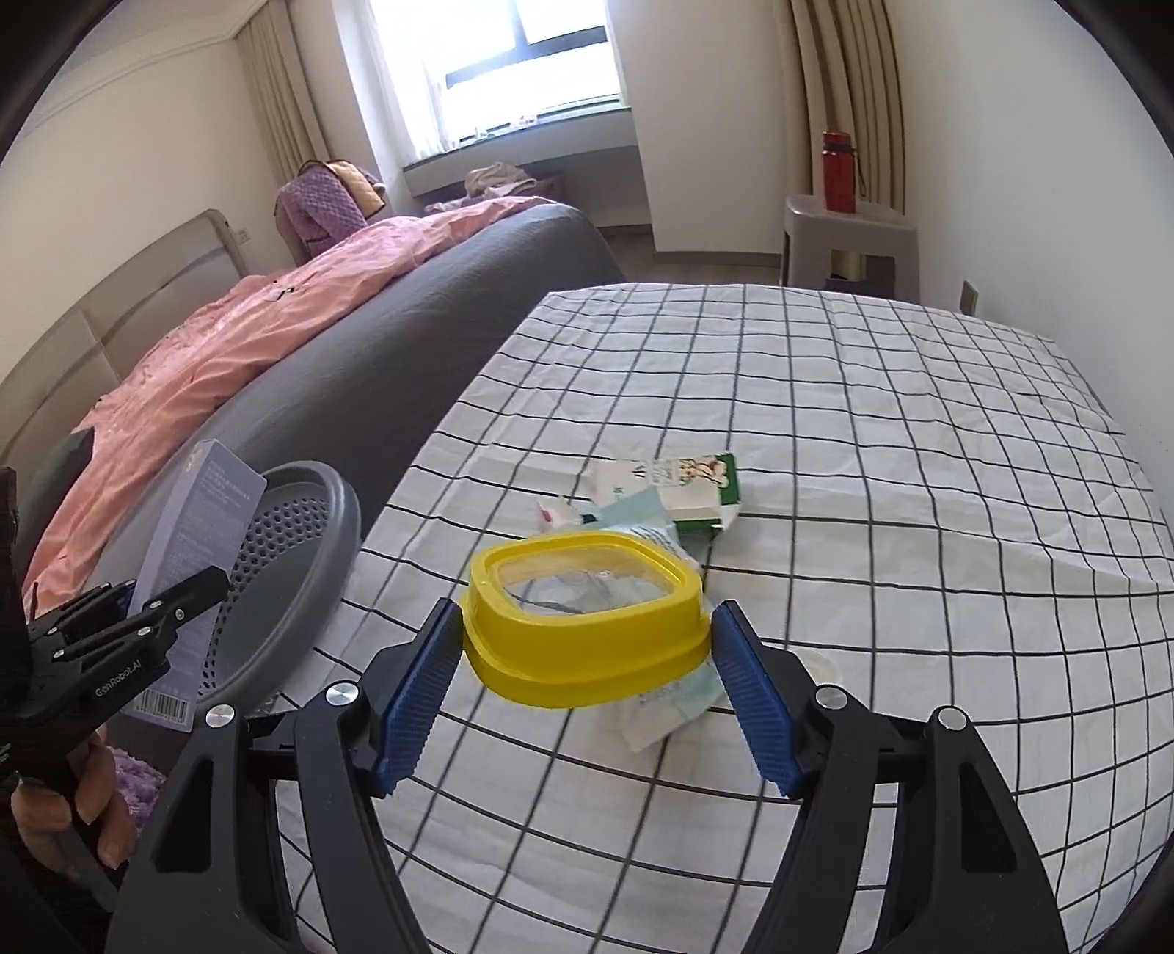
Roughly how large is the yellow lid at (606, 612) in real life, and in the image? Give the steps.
Actual span: about 6.0 cm
Edge pixels: (465, 640), (701, 594)
Span in pixels = sqrt((701 - 465)^2 + (640 - 594)^2) = 240 px
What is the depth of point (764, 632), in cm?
20.2
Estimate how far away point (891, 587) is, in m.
0.198
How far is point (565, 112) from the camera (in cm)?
181.4
